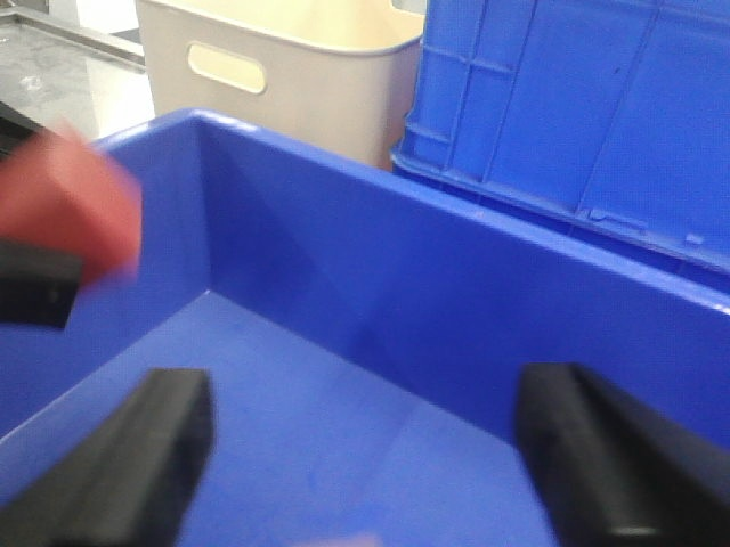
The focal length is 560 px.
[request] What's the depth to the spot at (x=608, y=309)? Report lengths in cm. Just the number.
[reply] 33.6
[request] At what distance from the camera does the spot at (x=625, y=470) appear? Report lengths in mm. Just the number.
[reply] 82
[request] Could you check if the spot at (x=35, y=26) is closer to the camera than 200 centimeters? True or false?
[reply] True.
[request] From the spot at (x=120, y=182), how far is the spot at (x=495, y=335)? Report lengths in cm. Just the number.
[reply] 26.5
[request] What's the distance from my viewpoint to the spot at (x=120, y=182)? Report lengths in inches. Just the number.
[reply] 8.0
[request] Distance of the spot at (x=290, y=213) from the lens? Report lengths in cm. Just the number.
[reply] 42.8
